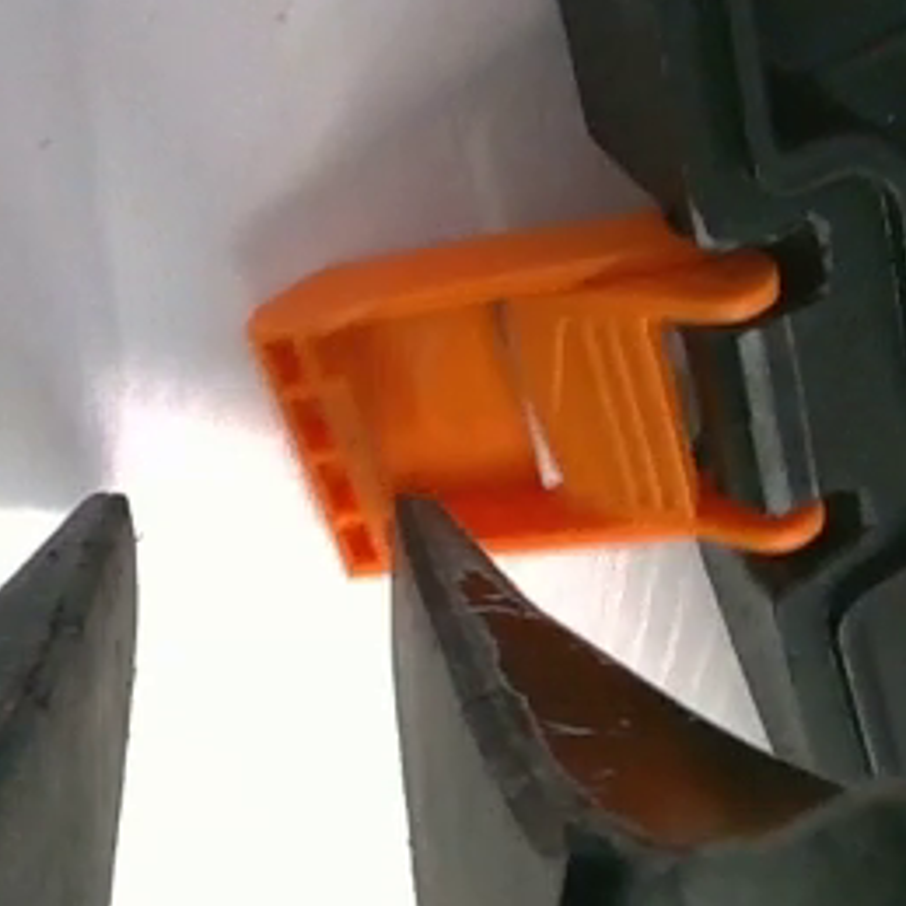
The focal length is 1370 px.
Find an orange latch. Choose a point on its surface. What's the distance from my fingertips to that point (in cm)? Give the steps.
Where the fingertips would meet: pixel (259, 533), depth ~ 14.9 cm
Orange latch: pixel (498, 379), depth ~ 14.9 cm
Ahead = object depth - fingertip depth = 14.9 - 14.9 = 0.0 cm
Right of the fingertips ~ 2.6 cm
Down from the fingertips ~ -1.7 cm
Distance = sqrt(ahead**2 + right**2 + down**2) = sqrt(0.0**2 + 2.6**2 + (-1.7)**2) = 3.1 cm
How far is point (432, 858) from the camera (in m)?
0.121
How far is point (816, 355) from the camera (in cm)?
12.9
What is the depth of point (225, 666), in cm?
17.0
